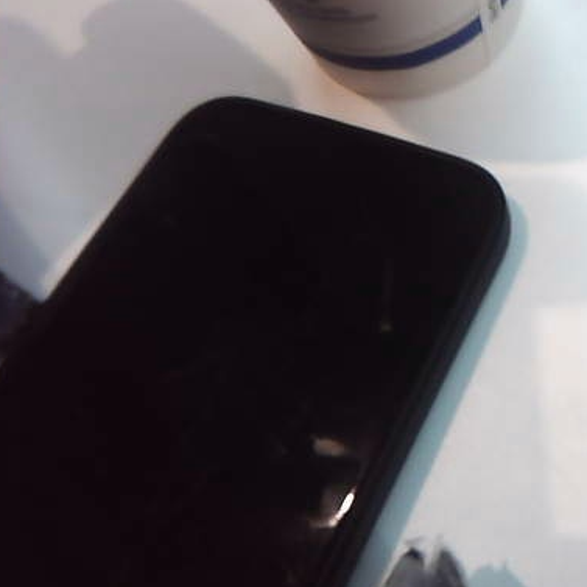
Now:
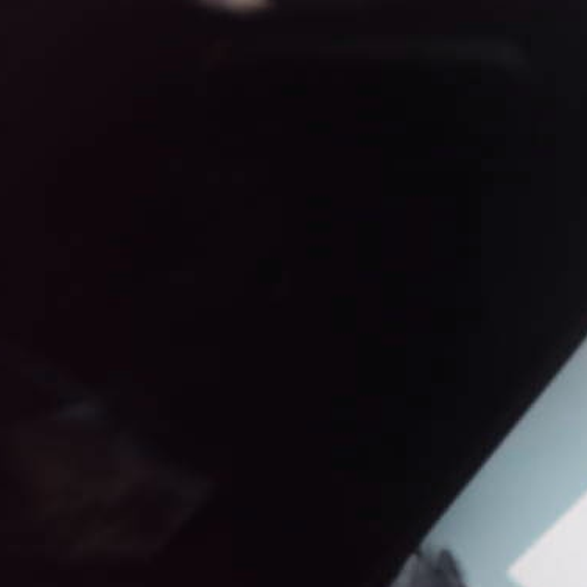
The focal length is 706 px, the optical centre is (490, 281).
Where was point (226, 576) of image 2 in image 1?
out of view
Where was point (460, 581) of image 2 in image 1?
on the gripper
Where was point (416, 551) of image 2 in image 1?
on the gripper
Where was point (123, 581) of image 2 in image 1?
out of view
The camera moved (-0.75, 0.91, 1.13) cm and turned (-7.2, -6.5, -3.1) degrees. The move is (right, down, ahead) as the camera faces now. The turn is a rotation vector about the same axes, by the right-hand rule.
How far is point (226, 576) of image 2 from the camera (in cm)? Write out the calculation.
In image 1: out of view, so can't triangulate
Depth by eye ≈ 10.8 cm
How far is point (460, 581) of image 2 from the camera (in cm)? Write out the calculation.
In image 1: it moves with the camera, so can't triangulate
Depth by eye ≈ 8.9 cm
